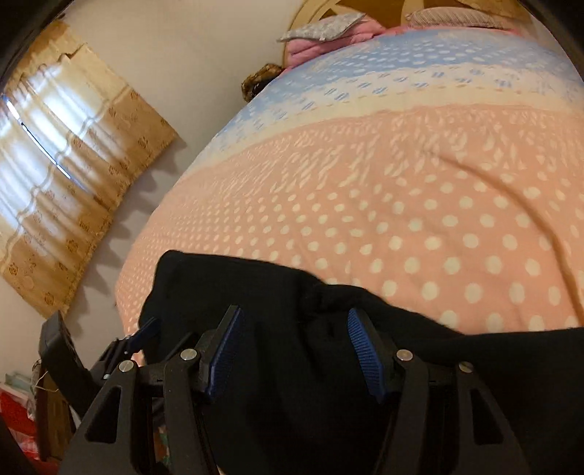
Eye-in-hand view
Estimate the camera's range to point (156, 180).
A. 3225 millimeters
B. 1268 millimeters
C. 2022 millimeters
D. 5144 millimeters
B
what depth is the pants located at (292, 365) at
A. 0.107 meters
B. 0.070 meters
A
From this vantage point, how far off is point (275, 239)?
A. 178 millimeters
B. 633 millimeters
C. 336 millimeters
A
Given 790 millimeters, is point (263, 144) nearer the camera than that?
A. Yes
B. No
A
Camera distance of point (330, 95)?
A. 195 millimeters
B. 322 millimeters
B
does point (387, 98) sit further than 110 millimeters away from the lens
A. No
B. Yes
B
